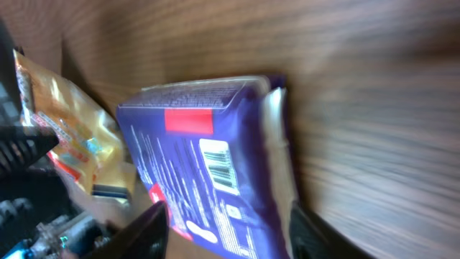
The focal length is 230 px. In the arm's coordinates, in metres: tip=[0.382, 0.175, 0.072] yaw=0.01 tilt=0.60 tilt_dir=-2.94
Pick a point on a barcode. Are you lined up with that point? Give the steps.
Barcode: at (214, 150)
Going straight down, the gripper lands at: (261, 173)
Error right in the picture ≈ -0.024 m
Error up in the picture ≈ 0.008 m
Picture right, in the arm's axes = (cos(yaw), sin(yaw)) = (cos(0.01), sin(0.01)) = (1.000, 0.010)
Picture up, in the arm's axes = (-sin(yaw), cos(yaw)) = (-0.010, 1.000)
Move = error right × picture right + error up × picture up = -0.024 × (1.000, 0.010) + 0.008 × (-0.010, 1.000) = (-0.024, 0.008) m
Target = tip + move = (0.382, 0.175) + (-0.024, 0.008) = (0.358, 0.183) m
Length of the move = √((-0.024)² + 0.008²) = 0.025 m
Lined up (within 0.02 m)? 0.025 ≥ 0.02, so no
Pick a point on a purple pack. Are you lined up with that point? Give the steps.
Purple pack: at (202, 126)
Going straight down, the gripper lands at: (261, 173)
Error right in the picture ≈ -0.032 m
Error up in the picture ≈ 0.019 m
Picture right, in the arm's axes = (cos(yaw), sin(yaw)) = (cos(0.01), sin(0.01)) = (1.000, 0.010)
Picture up, in the arm's axes = (-sin(yaw), cos(yaw)) = (-0.010, 1.000)
Move = error right × picture right + error up × picture up = -0.032 × (1.000, 0.010) + 0.019 × (-0.010, 1.000) = (-0.032, 0.019) m
Target = tip + move = (0.382, 0.175) + (-0.032, 0.019) = (0.350, 0.194) m
Length of the move = √((-0.032)² + 0.019²) = 0.037 m
Lined up (within 0.02 m)? 0.037 ≥ 0.02, so no
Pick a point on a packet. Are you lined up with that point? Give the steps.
Packet: at (87, 155)
Going straight down, the gripper lands at: (261, 173)
Error right in the picture ≈ -0.241 m
Error up in the picture ≈ -0.101 m (measured parallel to the ground, though from here the point appears above the landing spot)
Picture right, in the arm's axes = (cos(yaw), sin(yaw)) = (cos(0.01), sin(0.01)) = (1.000, 0.010)
Picture up, in the arm's axes = (-sin(yaw), cos(yaw)) = (-0.010, 1.000)
Move = error right × picture right + error up × picture up = -0.241 × (1.000, 0.010) + (-0.101) × (-0.010, 1.000) = (-0.240, -0.103) m
Target = tip + move = (0.382, 0.175) + (-0.240, -0.103) = (0.142, 0.072) m
Length of the move = √((-0.240)² + (-0.103)²) = 0.261 m
Lined up (within 0.02 m)? 0.261 ≥ 0.02, so no
